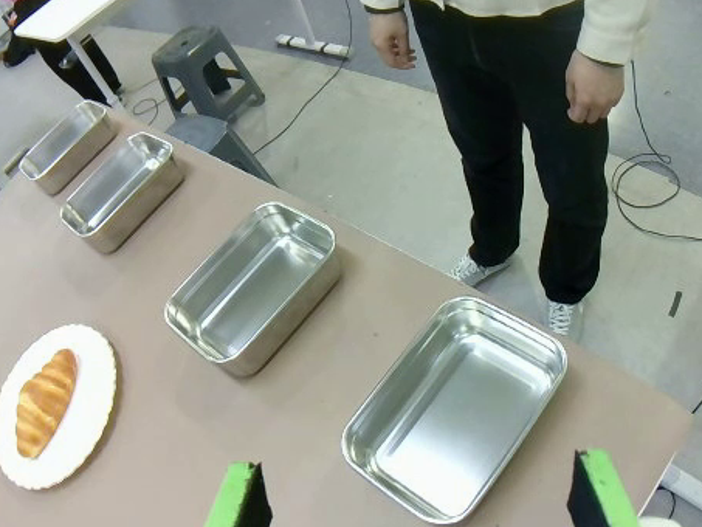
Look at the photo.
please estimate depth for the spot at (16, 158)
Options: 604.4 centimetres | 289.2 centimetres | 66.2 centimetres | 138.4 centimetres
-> 289.2 centimetres
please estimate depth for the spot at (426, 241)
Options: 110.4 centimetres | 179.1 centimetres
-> 179.1 centimetres
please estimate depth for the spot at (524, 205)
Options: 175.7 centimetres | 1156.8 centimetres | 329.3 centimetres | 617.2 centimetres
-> 175.7 centimetres
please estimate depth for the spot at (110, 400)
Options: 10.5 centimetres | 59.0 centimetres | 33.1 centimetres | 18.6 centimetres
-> 59.0 centimetres
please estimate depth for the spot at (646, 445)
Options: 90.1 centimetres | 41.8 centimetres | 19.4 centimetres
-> 41.8 centimetres
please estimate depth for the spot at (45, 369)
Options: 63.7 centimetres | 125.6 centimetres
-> 63.7 centimetres
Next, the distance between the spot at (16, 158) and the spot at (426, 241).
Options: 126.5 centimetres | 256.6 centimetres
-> 256.6 centimetres
